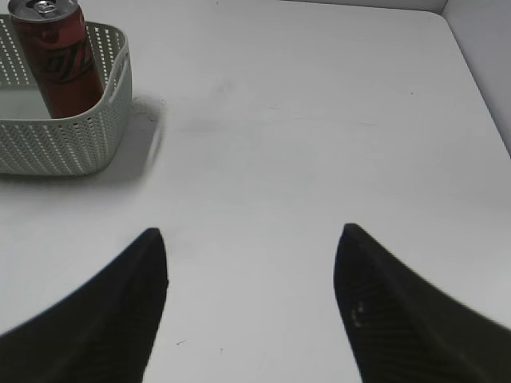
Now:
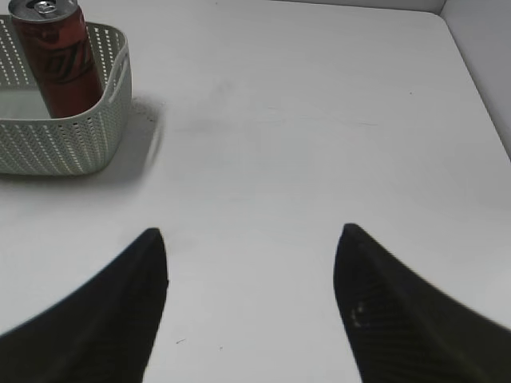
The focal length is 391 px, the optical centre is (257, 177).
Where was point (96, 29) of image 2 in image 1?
[96, 29]
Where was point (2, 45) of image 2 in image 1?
[2, 45]
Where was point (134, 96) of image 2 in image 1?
[135, 96]
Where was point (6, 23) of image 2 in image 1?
[6, 23]
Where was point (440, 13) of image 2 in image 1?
[441, 12]
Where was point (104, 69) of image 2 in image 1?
[104, 69]
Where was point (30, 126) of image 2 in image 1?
[30, 126]
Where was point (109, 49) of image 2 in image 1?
[110, 49]
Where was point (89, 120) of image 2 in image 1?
[89, 120]
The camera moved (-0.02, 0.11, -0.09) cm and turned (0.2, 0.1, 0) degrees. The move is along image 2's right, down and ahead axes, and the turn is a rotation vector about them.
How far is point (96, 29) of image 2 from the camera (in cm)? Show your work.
Match in image 1: (96, 29)
Lens distortion: small
Corrected for the turn = (96, 29) rotated by (-0.2, -0.1, 0) degrees = (95, 30)
Disparity in x = 95 − 96 = -1 px, too small to triangulate
Depth ≈ 38.9 cm
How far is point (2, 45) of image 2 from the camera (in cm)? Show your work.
Match in image 1: (2, 45)
Lens distortion: small
Corrected for the turn = (2, 45) rotated by (-0.2, -0.1, 0) degrees = (1, 46)
Disparity in x = 1 − 2 = -1 px, too small to triangulate
Depth ≈ 43.4 cm
